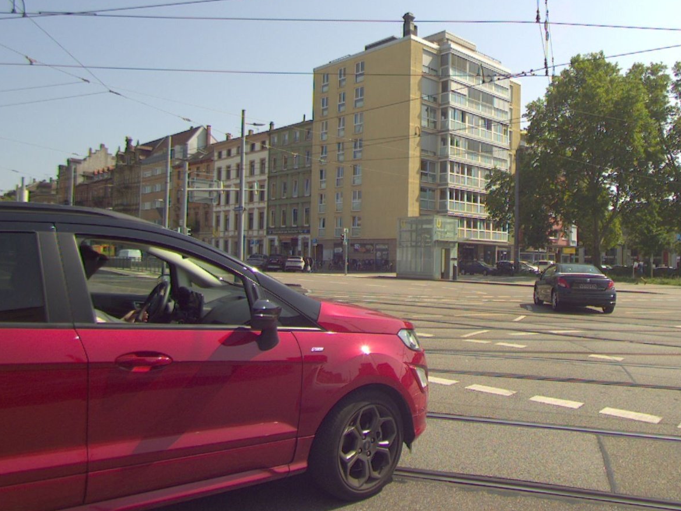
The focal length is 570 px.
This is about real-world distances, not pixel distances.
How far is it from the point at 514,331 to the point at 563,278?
5.73m

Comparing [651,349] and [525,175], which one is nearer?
[651,349]

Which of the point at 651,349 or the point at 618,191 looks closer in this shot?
the point at 651,349

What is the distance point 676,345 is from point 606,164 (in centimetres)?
4637

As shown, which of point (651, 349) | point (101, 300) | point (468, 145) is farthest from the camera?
point (468, 145)

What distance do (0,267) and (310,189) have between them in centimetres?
6455

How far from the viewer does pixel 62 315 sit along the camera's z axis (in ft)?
11.5

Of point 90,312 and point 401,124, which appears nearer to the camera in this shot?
point 90,312

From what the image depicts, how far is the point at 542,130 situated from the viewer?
57.7m

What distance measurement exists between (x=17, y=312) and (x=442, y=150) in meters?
57.2

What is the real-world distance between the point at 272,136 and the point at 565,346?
68843 millimetres

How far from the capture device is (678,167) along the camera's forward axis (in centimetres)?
4883

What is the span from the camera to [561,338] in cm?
977

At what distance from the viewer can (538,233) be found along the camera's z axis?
46871mm

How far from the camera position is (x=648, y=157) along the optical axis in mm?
46420

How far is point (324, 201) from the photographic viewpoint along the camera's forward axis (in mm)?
65624

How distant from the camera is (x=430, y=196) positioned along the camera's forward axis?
5887cm

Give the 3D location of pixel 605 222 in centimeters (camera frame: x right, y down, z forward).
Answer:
(2575, -302, 5373)

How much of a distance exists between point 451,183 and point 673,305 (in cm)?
4230

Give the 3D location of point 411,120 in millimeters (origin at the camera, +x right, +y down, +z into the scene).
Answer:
(7216, -12999, 56612)

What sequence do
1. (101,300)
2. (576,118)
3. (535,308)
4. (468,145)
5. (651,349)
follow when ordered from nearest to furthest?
(101,300), (651,349), (535,308), (576,118), (468,145)

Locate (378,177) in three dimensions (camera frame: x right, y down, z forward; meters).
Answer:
(4.03, -7.78, 59.06)

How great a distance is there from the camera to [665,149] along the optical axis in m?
52.2
